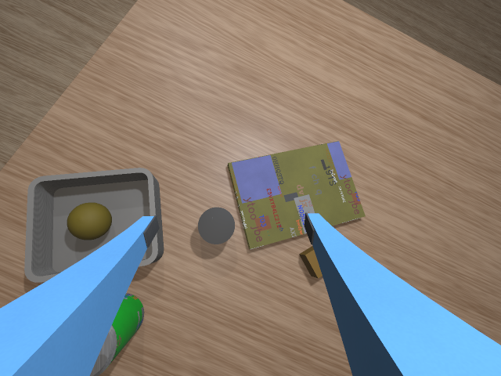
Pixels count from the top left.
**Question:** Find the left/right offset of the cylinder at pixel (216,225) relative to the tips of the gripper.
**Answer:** left 4.1 cm

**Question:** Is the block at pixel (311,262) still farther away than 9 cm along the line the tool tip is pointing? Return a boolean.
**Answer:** true

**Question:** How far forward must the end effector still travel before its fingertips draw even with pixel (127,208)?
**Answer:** 24.2 cm

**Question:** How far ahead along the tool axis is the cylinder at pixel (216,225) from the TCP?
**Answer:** 20.6 cm

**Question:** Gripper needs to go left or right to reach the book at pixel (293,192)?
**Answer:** right

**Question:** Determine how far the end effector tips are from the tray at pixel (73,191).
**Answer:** 38.8 cm

